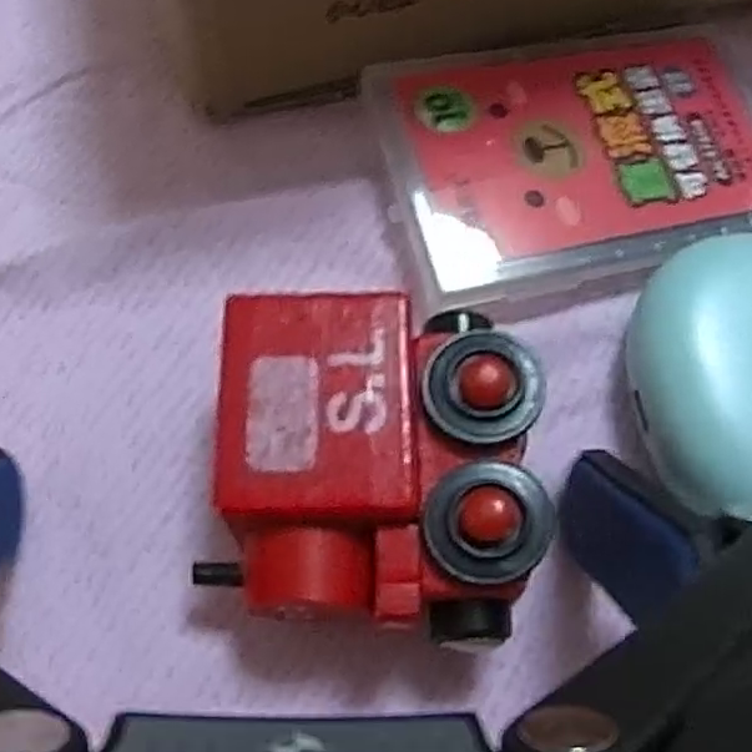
(1) Which one is closer to the lens, the red card pack seen at column 565, row 165 or the red toy train, in this image?
(A) the red card pack (B) the red toy train
Solution: (B) the red toy train
(2) What's the red toy train's width?
(A) 4.7cm (B) 8.2cm
Solution: (A) 4.7cm
(3) How far is the red toy train seen at column 371, row 480 away from the red card pack seen at column 565, row 165?
(A) 4.0cm (B) 8.2cm
Solution: (B) 8.2cm
